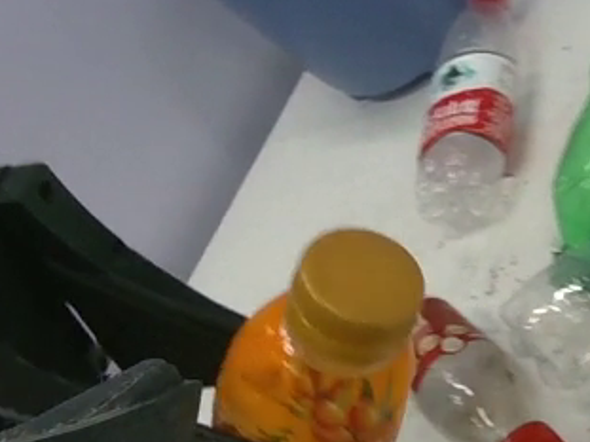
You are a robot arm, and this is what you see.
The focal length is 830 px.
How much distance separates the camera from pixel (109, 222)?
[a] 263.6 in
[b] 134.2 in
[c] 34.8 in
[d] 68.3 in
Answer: [c] 34.8 in
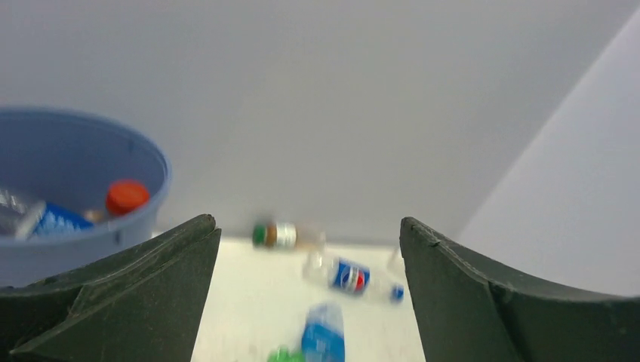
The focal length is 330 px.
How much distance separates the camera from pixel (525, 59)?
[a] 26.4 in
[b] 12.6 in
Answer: [a] 26.4 in
